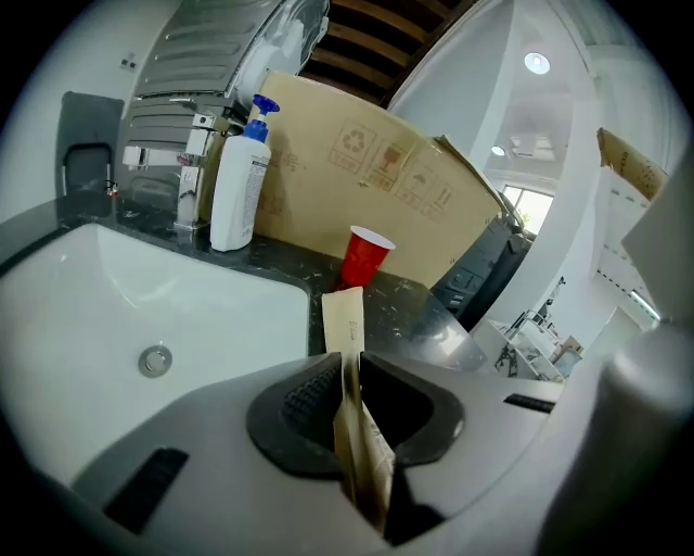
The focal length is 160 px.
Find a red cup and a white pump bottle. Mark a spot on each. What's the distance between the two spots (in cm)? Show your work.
Red cup: at (363, 257), depth ≈ 22.4 cm
White pump bottle: at (239, 184), depth ≈ 16.1 cm
Offset in the image plane ≈ 17.6 cm
Depth offset = 22.4 − 16.1 = 6.3 cm
Straight-line distance = √(offset in the image plane² + depth offset²) = √(17.6² + 6.3²) = 18.7 cm
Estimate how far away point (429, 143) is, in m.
0.200
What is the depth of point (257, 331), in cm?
13.2
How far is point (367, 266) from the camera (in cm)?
23.2
